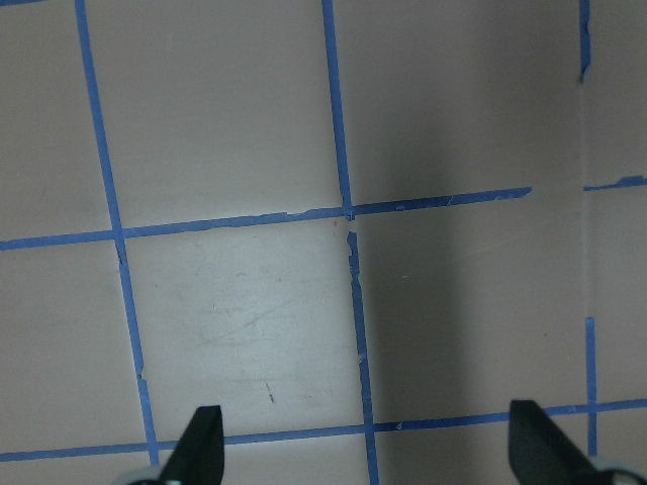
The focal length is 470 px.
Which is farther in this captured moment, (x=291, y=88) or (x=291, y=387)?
(x=291, y=387)

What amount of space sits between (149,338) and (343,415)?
0.226 m

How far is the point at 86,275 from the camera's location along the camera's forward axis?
0.494 m

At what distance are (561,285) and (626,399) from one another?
0.150 metres

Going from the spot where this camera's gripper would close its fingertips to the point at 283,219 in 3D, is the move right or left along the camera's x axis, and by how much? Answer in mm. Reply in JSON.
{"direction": "left", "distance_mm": 58}

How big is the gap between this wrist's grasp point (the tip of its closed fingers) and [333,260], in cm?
32.9

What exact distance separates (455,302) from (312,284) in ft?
0.496

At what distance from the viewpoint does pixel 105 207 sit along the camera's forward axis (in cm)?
48.3

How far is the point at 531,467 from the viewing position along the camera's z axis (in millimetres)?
130

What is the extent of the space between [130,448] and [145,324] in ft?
0.477

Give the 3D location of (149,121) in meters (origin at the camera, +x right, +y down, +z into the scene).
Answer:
(-0.180, -0.121, 0.470)

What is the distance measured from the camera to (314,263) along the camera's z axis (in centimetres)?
48.8

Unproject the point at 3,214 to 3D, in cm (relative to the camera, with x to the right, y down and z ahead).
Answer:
(-33.8, -2.8, 48.6)

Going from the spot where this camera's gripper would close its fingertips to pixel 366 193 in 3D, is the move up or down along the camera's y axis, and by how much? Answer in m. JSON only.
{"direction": "up", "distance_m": 0.108}

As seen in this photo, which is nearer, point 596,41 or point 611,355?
point 596,41

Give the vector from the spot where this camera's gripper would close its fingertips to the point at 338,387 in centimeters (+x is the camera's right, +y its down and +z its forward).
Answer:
(-0.1, 10.0, 34.7)

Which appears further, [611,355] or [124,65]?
[611,355]

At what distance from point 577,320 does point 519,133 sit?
20.6cm

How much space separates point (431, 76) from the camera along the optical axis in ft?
1.506

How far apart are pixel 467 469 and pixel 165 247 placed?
0.410 meters

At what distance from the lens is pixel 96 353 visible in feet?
1.660

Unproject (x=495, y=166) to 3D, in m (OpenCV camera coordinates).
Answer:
(0.169, -0.076, 0.471)

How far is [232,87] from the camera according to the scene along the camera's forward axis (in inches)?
18.25

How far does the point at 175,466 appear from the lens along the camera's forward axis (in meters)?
0.112

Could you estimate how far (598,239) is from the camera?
480 millimetres
